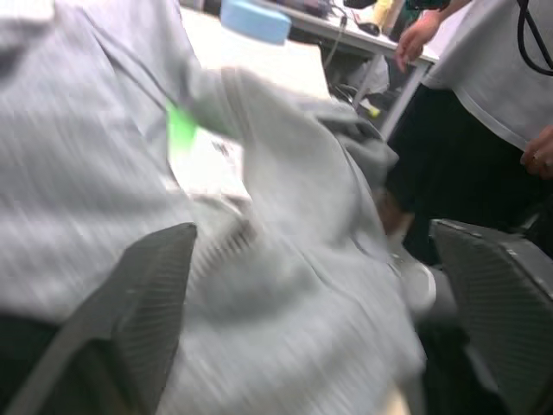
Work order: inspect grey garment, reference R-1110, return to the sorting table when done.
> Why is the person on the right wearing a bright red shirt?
The person's shirt is grey, not red.
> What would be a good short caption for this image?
Gripper reaching over grey fabric
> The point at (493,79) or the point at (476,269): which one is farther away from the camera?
the point at (493,79)
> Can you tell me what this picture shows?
Grey fabric with a green and white tag lies in front of dark gripper fingers, while someone in a grey top and dark bottoms stands beside it near a cluttered desk.
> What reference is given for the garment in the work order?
The garment's reference is R-1110.
